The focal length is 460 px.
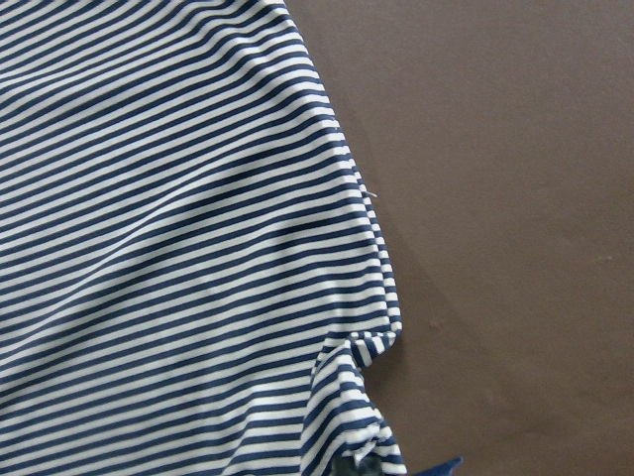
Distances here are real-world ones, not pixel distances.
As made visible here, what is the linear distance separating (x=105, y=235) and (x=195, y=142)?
0.063m

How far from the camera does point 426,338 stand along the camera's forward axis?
0.197m

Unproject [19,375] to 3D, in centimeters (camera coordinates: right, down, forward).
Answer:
(-14.5, 6.7, 22.2)

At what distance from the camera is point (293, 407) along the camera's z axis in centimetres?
20.0

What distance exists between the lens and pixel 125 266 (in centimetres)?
21.3

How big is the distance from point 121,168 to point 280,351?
0.117 m

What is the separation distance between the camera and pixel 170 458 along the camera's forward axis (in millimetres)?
210

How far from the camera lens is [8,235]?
0.230 m

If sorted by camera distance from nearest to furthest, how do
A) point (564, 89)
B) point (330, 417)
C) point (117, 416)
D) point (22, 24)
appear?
point (330, 417) → point (564, 89) → point (117, 416) → point (22, 24)

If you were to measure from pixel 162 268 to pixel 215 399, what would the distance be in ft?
0.214

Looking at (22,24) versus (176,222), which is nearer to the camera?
(176,222)

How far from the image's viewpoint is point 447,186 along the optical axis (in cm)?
20.0

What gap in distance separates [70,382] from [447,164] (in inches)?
8.02

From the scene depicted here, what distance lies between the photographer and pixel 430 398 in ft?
0.641

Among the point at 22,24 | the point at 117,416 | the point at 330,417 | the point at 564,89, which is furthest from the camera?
the point at 22,24

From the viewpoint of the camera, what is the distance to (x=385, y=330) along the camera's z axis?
7.62 inches

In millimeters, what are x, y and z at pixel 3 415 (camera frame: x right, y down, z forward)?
(-155, 88, 224)

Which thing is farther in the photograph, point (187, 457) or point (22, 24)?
point (22, 24)

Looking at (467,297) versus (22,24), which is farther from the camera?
(22,24)

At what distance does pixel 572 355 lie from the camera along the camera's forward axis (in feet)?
0.615

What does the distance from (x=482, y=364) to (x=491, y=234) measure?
55mm

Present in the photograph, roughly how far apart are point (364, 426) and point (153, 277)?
12.1 centimetres

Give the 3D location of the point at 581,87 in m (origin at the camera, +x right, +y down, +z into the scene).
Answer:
(0.111, -0.063, 0.194)
